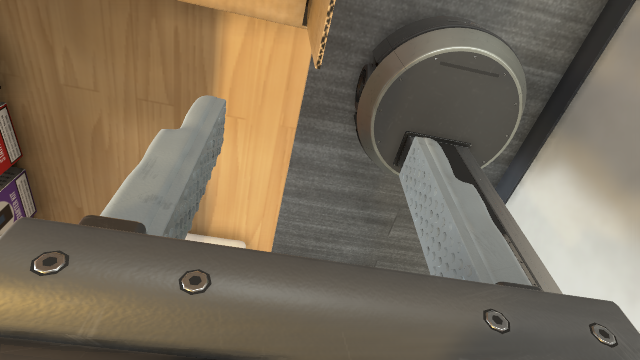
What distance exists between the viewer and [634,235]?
104.2 cm

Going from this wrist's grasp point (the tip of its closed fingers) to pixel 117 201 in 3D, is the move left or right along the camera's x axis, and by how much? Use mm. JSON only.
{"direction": "left", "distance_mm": 45}

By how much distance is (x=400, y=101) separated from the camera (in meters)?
1.174

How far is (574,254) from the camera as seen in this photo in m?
1.227

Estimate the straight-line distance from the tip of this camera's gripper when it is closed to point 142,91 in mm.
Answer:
397

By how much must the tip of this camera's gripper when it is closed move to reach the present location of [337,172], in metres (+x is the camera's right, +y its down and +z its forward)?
(0.076, -0.016, 1.479)

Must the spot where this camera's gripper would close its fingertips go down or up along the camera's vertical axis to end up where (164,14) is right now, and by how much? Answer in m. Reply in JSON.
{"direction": "up", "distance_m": 0.166}

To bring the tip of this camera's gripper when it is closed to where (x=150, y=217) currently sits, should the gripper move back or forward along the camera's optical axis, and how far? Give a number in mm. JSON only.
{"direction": "back", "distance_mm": 68}

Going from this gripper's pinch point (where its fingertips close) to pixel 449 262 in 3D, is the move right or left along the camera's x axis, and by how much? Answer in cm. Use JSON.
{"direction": "right", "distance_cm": 3.7}

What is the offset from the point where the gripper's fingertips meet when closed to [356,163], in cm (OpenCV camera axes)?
(15.5, -5.4, 145.4)

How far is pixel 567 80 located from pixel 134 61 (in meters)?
1.458

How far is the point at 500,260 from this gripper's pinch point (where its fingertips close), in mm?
80

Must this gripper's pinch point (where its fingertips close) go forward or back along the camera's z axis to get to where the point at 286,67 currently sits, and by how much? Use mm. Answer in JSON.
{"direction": "forward", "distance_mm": 303}

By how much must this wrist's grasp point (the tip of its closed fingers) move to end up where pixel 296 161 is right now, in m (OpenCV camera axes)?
(-0.098, -0.062, 1.444)

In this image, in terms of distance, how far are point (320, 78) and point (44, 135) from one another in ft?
3.312

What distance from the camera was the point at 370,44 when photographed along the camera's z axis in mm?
1323

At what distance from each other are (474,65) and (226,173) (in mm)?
879

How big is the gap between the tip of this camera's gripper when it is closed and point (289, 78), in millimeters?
331

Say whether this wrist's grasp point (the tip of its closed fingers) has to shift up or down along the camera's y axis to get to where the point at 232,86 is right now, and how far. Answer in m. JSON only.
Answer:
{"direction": "up", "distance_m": 0.099}

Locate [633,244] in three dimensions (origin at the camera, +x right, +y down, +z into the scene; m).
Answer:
(0.857, 0.176, 1.040)
